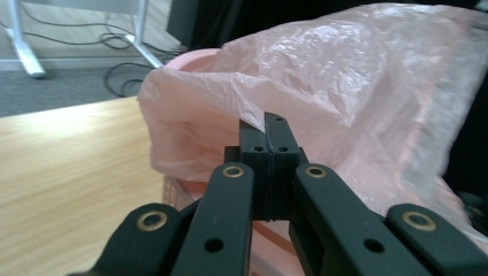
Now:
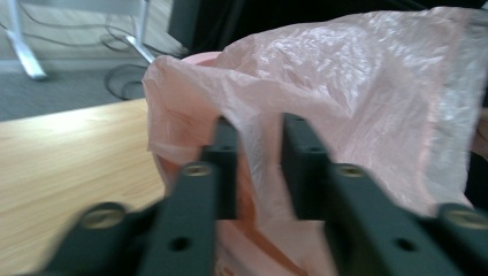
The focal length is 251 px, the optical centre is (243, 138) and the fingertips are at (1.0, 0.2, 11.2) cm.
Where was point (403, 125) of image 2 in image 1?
[392, 126]
